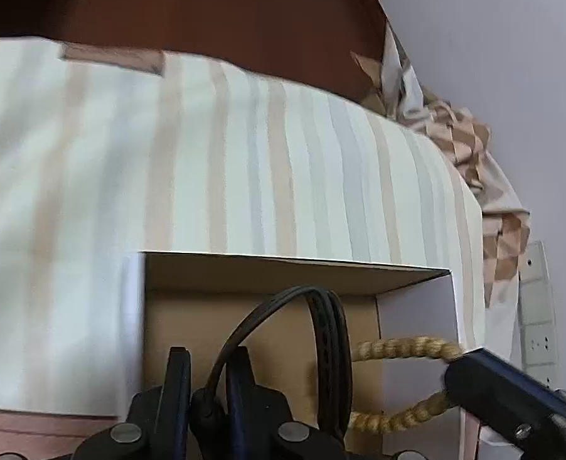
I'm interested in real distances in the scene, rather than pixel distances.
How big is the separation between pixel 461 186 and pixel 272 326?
0.235 metres

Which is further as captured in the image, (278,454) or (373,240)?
(373,240)

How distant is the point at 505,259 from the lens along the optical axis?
2.220ft

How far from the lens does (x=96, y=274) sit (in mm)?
184

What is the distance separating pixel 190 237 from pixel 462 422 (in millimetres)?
193

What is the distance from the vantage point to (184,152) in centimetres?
22.9

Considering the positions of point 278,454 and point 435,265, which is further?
point 435,265

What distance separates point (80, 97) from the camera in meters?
0.207

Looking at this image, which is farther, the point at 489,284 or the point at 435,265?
the point at 489,284

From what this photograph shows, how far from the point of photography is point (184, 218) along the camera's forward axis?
0.220 meters

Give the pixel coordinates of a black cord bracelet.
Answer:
(322,327)

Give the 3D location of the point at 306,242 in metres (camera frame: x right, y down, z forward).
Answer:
(0.016, 0.008, 0.255)

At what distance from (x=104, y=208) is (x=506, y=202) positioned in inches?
28.75

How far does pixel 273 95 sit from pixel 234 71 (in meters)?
0.034

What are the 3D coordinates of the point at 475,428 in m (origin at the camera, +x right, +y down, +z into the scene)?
(0.185, 0.171, 0.285)

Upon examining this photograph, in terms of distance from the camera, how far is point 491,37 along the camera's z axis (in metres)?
0.807

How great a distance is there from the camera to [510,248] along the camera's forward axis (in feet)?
2.217

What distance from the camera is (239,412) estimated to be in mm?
85

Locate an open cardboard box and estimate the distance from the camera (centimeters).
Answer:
(265, 271), 17.6 centimeters
